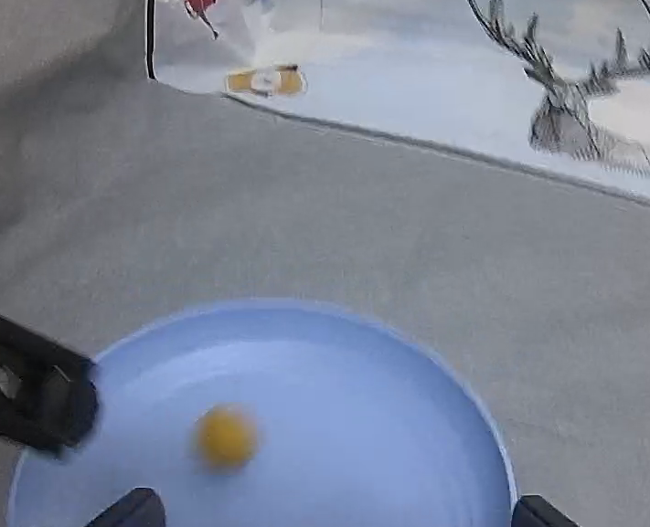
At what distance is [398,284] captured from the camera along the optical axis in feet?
1.20

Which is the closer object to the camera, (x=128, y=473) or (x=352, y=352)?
(x=128, y=473)

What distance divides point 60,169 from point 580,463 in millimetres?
351

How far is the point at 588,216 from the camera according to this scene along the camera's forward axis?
0.41m

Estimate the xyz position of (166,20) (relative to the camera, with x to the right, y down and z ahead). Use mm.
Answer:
(-119, -185, 486)

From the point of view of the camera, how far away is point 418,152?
1.519ft

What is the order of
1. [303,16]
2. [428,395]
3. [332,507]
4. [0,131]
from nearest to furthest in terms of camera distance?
[332,507] < [428,395] < [0,131] < [303,16]

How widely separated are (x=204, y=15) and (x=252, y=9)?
0.06 m

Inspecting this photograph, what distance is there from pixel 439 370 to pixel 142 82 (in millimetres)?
339

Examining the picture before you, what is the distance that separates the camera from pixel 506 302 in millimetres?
352

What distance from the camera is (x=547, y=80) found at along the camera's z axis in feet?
1.73

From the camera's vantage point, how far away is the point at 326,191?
42.9 centimetres

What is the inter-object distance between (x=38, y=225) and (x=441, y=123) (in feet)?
0.94

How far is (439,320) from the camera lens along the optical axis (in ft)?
1.13

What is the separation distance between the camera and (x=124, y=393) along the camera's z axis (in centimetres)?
29.2

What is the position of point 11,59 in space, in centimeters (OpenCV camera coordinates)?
(-18.3, -12.4, 36.1)

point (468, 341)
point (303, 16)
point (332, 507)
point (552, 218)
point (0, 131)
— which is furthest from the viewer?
point (303, 16)

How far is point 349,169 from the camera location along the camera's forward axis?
44.8 cm

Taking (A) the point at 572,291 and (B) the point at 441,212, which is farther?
(B) the point at 441,212

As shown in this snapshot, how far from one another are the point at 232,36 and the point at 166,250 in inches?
10.14

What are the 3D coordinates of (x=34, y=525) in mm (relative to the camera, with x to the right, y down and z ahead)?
(-114, 99, 235)

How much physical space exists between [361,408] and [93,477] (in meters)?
0.12

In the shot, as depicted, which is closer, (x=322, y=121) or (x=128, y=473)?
(x=128, y=473)
